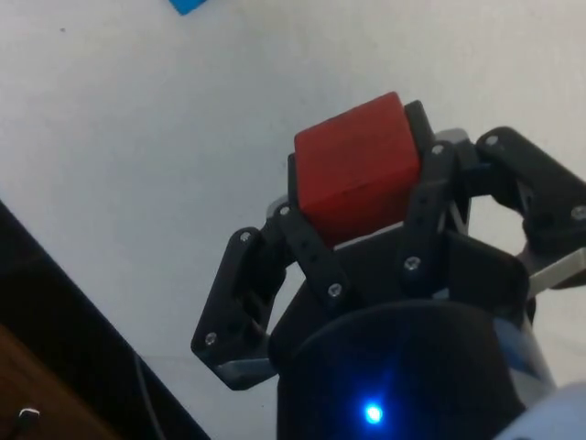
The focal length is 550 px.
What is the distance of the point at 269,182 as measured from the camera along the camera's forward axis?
0.522 metres

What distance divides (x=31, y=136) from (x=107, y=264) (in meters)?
0.175

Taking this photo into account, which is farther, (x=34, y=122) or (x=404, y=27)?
(x=34, y=122)

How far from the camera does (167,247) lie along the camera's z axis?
0.597 m

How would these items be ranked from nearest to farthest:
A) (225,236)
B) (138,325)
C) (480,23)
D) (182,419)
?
(480,23) < (225,236) < (138,325) < (182,419)

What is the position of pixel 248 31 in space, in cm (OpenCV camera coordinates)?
(-3.5, -14.8, 41.8)

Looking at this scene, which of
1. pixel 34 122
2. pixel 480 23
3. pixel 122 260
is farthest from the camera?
pixel 122 260

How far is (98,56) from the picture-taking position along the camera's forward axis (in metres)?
0.442

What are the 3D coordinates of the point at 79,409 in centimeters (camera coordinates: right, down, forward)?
(-36.4, 30.3, 94.9)

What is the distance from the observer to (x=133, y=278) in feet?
2.100

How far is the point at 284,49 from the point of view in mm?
426

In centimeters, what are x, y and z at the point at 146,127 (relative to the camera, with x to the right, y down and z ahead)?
(-12.9, -8.9, 48.8)

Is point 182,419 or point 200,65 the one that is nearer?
point 200,65

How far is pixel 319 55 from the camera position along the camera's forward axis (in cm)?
42.8

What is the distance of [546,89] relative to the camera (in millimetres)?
436

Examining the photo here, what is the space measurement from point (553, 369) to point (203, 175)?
508mm

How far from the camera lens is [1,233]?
2.209 feet

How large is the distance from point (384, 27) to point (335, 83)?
2.27 inches

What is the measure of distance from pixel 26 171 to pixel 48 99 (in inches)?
3.72

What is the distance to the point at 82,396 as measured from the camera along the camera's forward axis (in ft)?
3.182

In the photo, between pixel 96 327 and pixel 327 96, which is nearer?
pixel 327 96

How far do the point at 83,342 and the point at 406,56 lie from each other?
66.9cm

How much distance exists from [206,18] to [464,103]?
0.211 m
